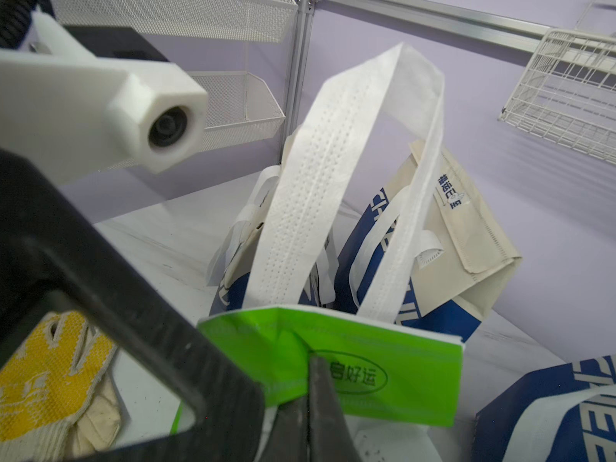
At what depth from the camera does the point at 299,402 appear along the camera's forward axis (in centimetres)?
7.3

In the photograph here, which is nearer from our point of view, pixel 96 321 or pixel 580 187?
pixel 96 321

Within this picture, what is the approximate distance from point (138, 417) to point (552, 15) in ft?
2.284

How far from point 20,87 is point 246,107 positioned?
567 mm

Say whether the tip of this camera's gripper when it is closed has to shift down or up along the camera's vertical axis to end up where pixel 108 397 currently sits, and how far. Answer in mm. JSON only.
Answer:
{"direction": "down", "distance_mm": 125}

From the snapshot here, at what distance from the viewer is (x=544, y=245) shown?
43.5 centimetres

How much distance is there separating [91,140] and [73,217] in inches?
2.04

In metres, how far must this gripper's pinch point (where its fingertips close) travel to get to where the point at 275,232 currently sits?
0.050

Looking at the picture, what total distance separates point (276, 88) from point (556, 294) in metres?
0.706

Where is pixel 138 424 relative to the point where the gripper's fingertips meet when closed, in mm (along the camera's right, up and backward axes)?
(-187, -150, -192)

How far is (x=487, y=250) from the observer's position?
196mm

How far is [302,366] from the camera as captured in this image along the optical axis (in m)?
0.082

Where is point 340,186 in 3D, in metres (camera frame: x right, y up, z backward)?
(0.012, 0.015, -0.092)

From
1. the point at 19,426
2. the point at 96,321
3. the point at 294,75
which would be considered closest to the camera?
the point at 96,321

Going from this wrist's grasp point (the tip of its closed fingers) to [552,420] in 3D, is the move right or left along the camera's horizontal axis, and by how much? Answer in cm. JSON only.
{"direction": "right", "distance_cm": 21.1}

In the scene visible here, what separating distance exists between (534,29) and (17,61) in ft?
1.731

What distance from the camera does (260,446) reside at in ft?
0.198

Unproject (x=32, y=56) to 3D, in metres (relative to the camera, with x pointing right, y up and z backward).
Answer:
(-0.075, 0.045, -0.069)

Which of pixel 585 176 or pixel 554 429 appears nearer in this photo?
pixel 554 429

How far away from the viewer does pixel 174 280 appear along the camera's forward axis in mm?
424

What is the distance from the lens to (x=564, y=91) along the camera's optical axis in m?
0.353

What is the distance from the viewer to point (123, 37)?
0.095 metres

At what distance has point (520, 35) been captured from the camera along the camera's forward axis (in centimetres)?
36.6

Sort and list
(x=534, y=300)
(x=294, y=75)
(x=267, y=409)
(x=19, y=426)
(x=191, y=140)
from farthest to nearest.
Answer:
(x=294, y=75) > (x=534, y=300) > (x=19, y=426) > (x=191, y=140) > (x=267, y=409)

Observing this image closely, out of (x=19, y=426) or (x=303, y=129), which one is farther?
(x=19, y=426)

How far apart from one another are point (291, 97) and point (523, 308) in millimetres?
681

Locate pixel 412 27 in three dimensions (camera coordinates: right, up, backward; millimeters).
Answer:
(188, 340, -459)
